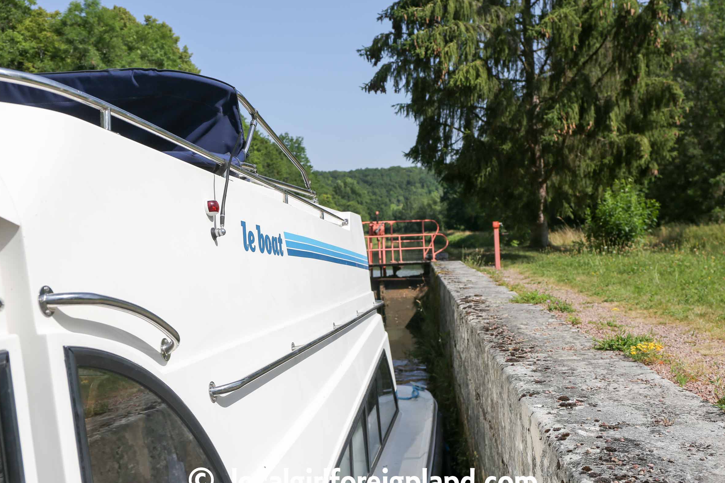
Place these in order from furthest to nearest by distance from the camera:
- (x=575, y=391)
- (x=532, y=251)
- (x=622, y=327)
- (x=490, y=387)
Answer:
1. (x=532, y=251)
2. (x=622, y=327)
3. (x=490, y=387)
4. (x=575, y=391)

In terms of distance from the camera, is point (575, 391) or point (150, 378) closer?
point (150, 378)

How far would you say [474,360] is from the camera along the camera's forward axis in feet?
17.7

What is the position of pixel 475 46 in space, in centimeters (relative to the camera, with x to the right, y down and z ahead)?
(347, -603, 1692)

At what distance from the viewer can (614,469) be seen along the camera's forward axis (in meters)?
2.15

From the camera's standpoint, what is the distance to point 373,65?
1996 cm

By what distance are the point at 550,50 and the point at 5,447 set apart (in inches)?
739

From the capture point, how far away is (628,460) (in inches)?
87.5

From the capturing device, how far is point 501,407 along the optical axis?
3782 millimetres

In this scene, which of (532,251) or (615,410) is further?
(532,251)

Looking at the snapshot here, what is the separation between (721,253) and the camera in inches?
479

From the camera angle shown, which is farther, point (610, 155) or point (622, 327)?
point (610, 155)

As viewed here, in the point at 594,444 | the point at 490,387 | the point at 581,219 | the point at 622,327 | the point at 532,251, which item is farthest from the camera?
the point at 581,219

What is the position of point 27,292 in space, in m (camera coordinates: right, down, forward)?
(-0.75, 0.11, 1.22)

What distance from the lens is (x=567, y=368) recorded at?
3621mm

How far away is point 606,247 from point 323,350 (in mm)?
13750

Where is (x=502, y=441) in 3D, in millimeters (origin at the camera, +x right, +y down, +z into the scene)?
(956, 1365, 3724)

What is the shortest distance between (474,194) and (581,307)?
487 inches

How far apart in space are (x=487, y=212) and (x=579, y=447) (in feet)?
64.2

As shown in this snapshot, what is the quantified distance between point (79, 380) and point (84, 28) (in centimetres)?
2810

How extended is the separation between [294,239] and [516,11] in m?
18.2

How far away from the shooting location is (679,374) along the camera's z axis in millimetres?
3649

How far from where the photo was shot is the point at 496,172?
17.7m
